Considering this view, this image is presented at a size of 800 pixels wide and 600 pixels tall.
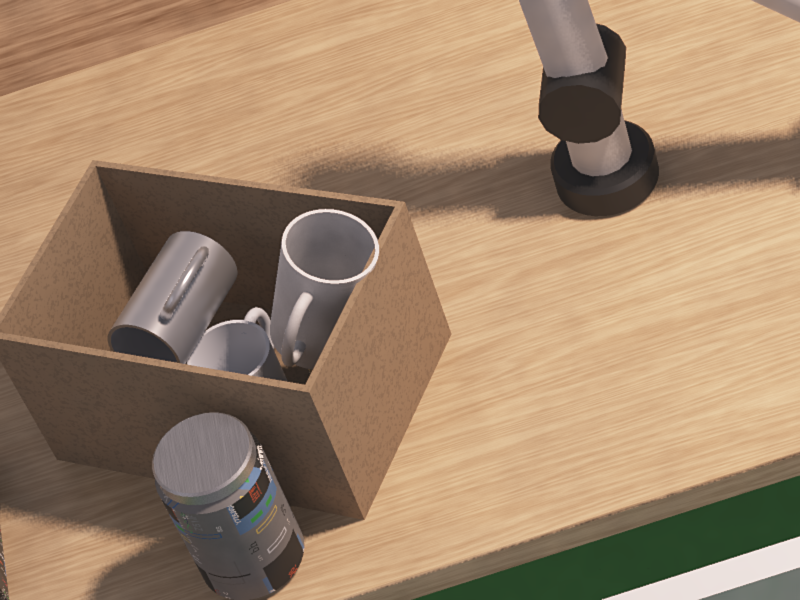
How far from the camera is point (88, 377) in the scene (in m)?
1.991

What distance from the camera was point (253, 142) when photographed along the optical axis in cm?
233.0

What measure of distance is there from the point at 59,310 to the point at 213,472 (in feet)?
0.922

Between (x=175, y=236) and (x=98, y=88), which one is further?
(x=98, y=88)

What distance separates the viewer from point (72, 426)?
2068 millimetres

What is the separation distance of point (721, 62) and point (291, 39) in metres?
0.438

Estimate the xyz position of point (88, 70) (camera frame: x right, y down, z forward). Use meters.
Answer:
(-0.313, -0.231, 2.458)

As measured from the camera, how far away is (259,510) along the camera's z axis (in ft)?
6.255

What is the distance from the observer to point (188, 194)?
2086mm

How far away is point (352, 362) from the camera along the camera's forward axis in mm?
1940

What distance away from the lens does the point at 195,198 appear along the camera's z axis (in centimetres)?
208.6

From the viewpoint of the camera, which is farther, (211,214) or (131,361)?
(211,214)

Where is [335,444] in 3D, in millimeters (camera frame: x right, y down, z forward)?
(-51, 114, 1932)

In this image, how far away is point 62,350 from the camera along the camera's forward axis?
77.68 inches

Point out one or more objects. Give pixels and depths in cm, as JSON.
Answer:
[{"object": "mug", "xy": [175, 299], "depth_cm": 197.4}]

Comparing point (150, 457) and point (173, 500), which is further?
point (150, 457)

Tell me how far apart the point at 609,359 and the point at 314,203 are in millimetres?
280

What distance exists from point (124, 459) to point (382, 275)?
11.48 inches
